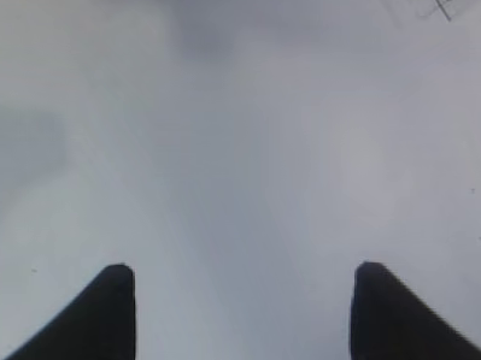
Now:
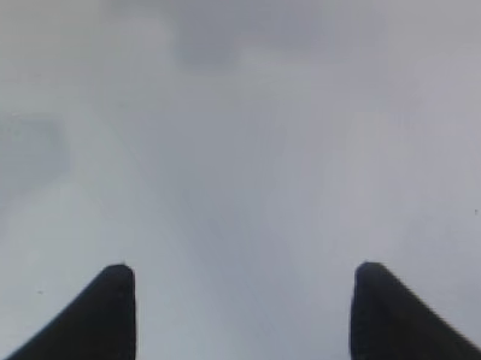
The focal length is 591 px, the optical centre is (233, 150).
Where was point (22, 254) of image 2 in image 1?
[15, 236]
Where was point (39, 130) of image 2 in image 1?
[31, 109]
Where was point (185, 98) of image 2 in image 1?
[180, 75]
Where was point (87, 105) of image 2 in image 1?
[80, 83]
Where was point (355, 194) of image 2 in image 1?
[353, 173]
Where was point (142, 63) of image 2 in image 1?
[136, 40]
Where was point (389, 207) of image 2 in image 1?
[388, 186]
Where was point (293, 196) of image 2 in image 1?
[291, 176]
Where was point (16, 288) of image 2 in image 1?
[10, 270]
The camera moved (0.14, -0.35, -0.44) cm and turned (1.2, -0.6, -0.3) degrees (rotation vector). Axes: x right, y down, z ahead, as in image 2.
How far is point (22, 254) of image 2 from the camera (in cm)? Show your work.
In image 1: (15, 236)
Lens distortion: small
Without the rotation = (15, 236) rotated by (-1.2, 0.6, 0.3) degrees = (21, 247)
Shift in y = 247 - 254 = -7 px, too small to triangulate
Estimated depth ~ 24.5 cm
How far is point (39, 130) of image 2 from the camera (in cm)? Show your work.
In image 1: (31, 109)
Lens distortion: small
Without the rotation = (31, 109) rotated by (-1.2, 0.6, 0.3) degrees = (38, 121)
Shift in y = 121 - 130 = -9 px, too small to triangulate
Estimated depth ~ 24.3 cm
